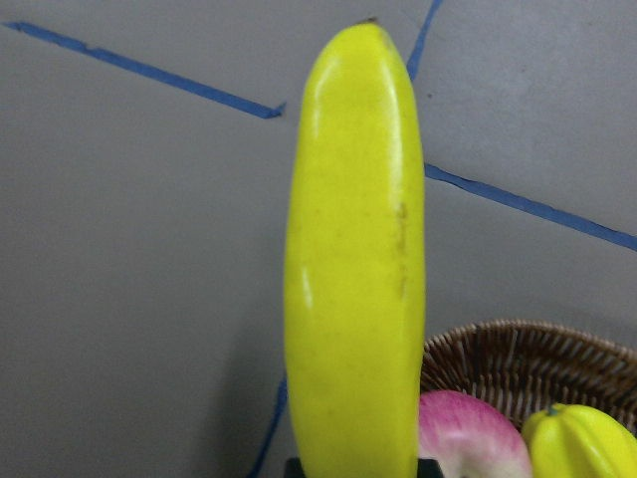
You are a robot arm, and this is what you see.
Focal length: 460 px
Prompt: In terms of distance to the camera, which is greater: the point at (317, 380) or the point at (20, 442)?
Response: The point at (20, 442).

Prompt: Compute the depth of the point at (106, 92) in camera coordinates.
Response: 38.8 cm.

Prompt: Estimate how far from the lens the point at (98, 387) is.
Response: 35.0 cm.

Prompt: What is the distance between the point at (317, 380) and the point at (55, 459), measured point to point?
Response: 32.7 cm.

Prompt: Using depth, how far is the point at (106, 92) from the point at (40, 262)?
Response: 15.1 cm.

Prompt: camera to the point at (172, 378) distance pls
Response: 34.5 cm.

